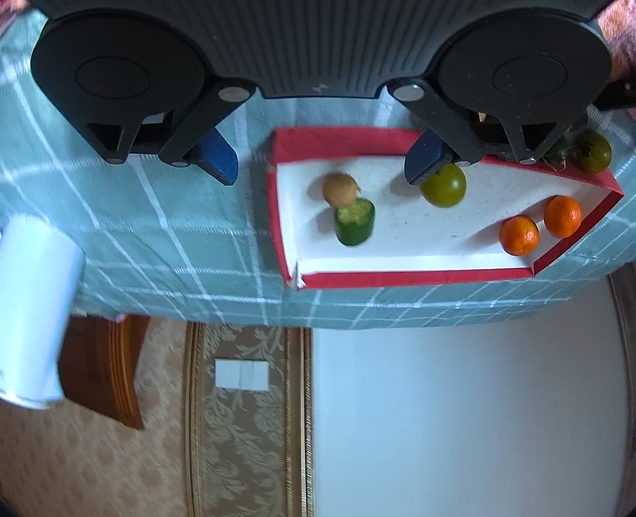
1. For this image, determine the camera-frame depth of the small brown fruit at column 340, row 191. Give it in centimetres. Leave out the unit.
20.5
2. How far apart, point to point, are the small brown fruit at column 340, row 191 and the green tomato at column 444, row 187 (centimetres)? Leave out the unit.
7.2
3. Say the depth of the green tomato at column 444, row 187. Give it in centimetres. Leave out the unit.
18.8
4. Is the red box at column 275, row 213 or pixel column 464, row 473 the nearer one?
red box at column 275, row 213
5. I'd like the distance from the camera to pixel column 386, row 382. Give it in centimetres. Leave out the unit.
83.4
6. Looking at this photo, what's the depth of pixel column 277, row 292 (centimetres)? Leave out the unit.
43.9
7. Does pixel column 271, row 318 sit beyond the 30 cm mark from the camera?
yes
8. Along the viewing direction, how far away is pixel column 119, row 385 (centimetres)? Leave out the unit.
78.5
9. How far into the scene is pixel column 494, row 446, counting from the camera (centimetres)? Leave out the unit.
67.5
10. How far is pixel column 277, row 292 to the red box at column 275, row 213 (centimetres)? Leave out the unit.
24.6
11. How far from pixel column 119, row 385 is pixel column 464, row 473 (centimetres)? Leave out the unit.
118.3
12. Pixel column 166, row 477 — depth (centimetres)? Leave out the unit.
71.3
